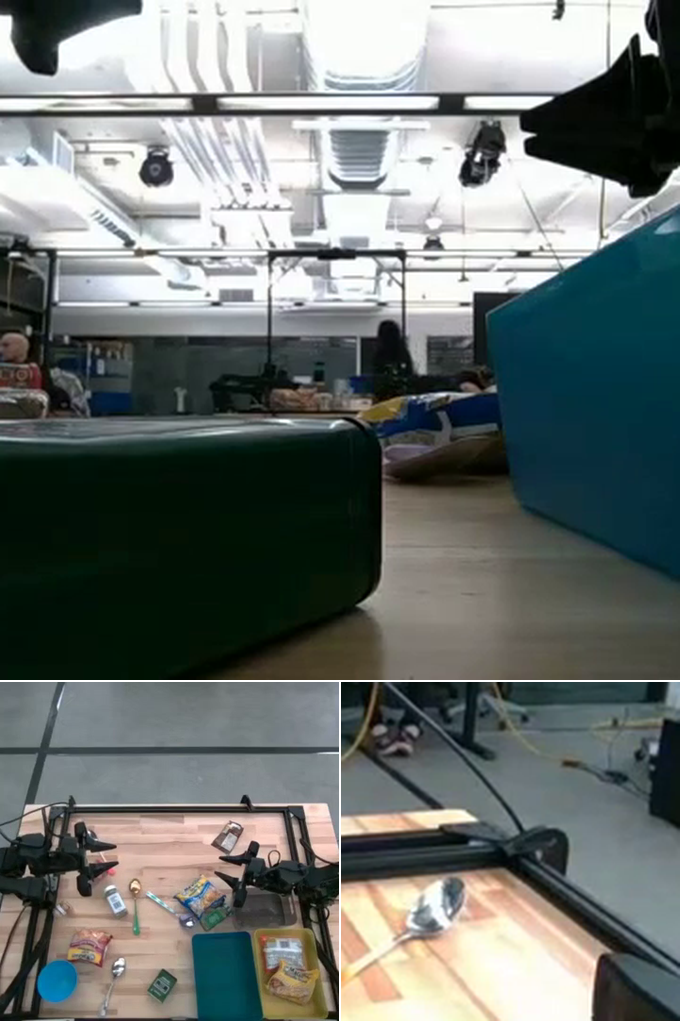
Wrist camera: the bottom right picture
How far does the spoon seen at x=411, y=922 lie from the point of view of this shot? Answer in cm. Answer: 60.8
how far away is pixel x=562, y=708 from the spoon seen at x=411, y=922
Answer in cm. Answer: 522.3
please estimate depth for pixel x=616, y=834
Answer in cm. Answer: 366.7
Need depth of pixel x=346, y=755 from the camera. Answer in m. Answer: 4.435
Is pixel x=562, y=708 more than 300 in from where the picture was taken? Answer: no
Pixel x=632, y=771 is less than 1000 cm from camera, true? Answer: yes
